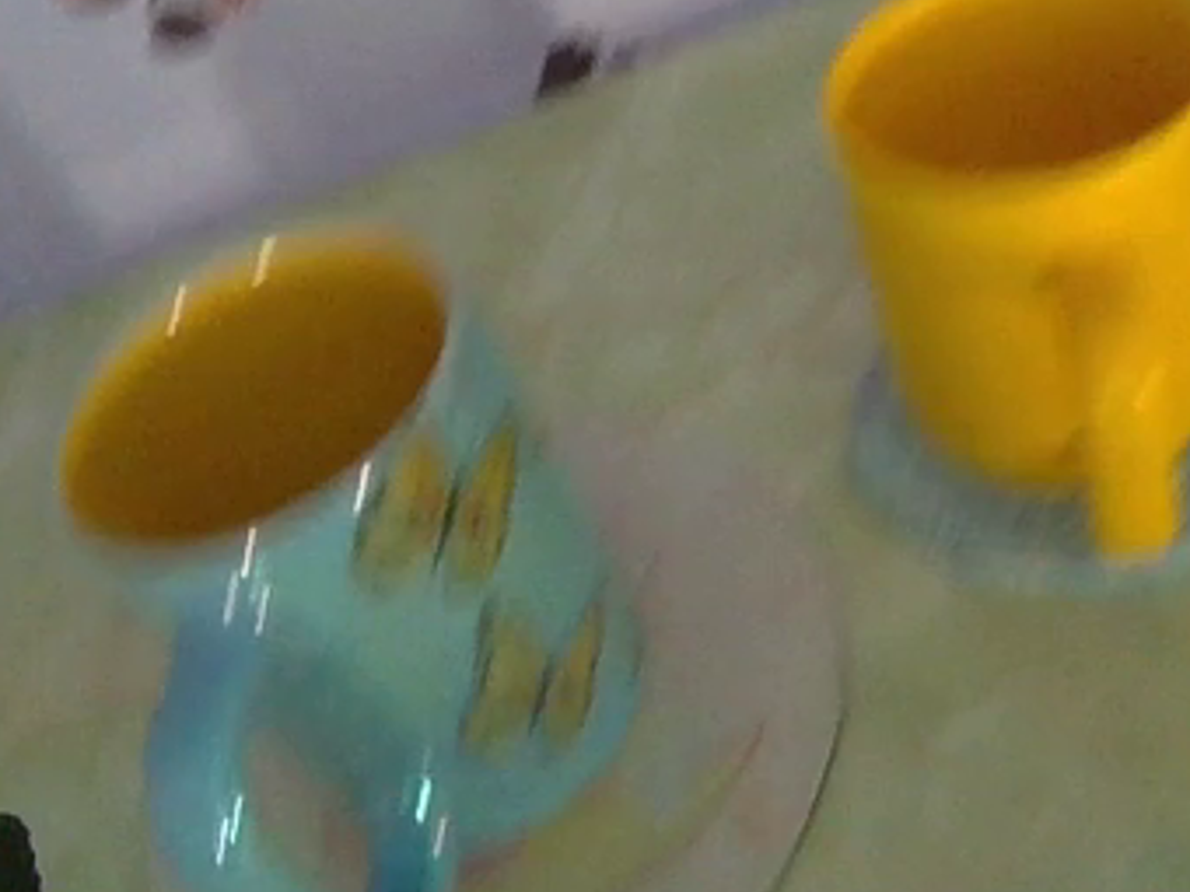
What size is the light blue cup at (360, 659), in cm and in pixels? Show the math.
True size ≈ 13.2 cm
Opposite edges: (176, 290), (461, 860)
Size in the image = √((461 - 176)² + (860 - 290)²) = 637 px
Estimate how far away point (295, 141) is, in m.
0.542
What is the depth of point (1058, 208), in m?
0.247
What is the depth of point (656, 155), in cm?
47.4
